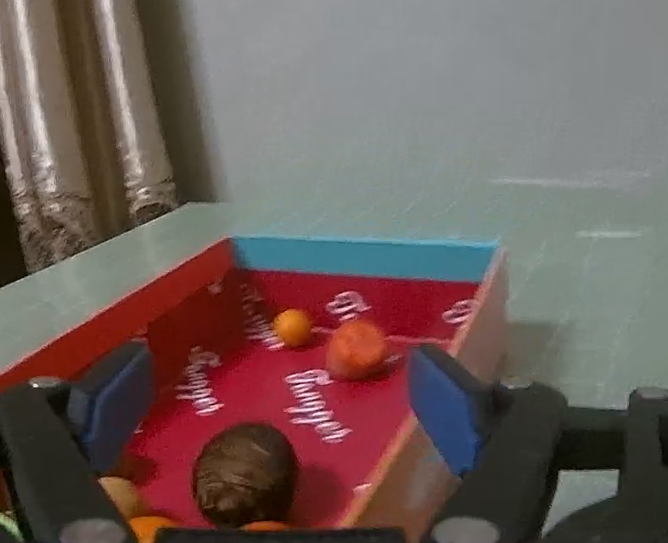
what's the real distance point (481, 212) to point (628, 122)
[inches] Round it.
They're about 6 in apart.
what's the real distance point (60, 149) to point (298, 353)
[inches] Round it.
They're about 19 in apart.
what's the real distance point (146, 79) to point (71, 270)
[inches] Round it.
They're about 11 in apart.
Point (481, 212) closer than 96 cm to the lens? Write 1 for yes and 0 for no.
1
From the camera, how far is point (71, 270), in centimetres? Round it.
About 53 cm from the camera.
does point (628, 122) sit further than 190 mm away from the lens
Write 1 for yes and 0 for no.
1
